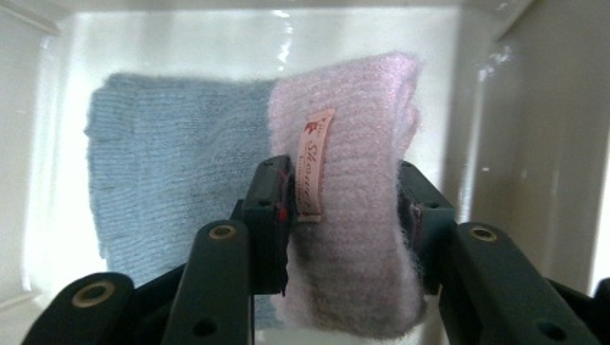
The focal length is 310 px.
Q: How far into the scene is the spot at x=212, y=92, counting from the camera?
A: It's roughly 140 millimeters from the lens.
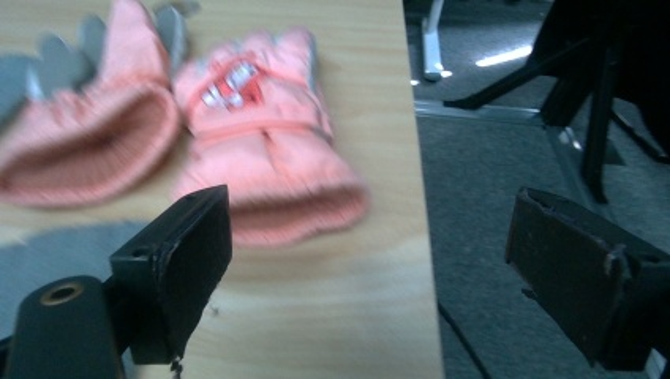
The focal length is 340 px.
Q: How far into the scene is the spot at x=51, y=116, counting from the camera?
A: It's roughly 183 millimeters from the lens.
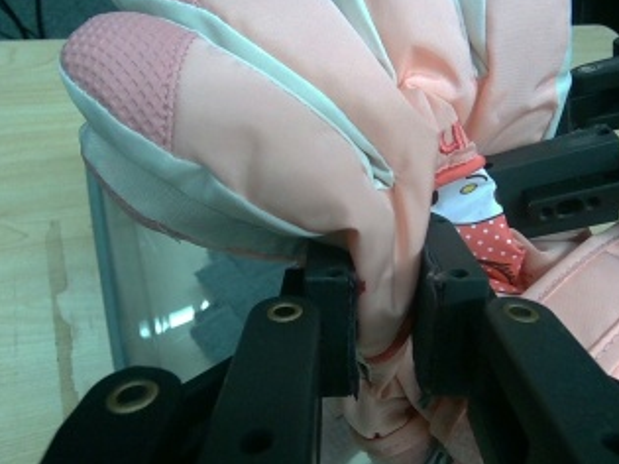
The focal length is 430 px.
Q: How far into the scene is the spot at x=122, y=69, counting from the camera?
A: It's roughly 65 millimeters from the lens.
